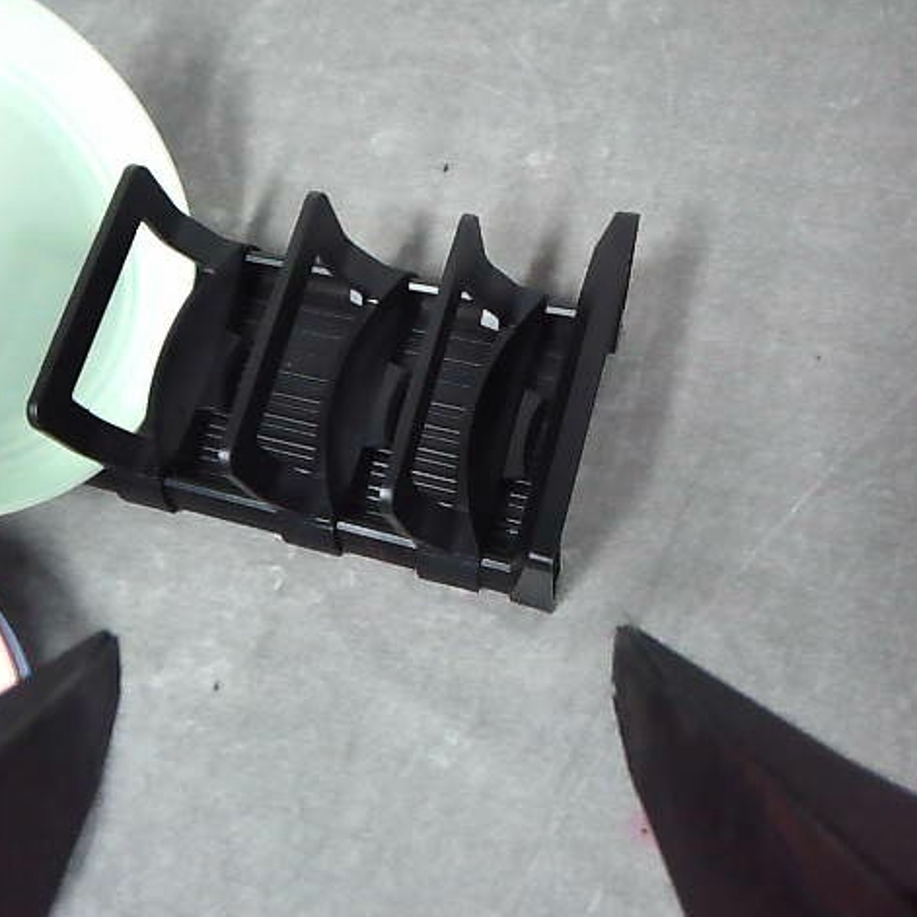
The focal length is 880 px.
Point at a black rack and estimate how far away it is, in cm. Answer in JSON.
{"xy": [343, 405], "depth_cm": 33.1}
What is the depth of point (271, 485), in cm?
30.6
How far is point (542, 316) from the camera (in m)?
0.33
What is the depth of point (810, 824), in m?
0.08
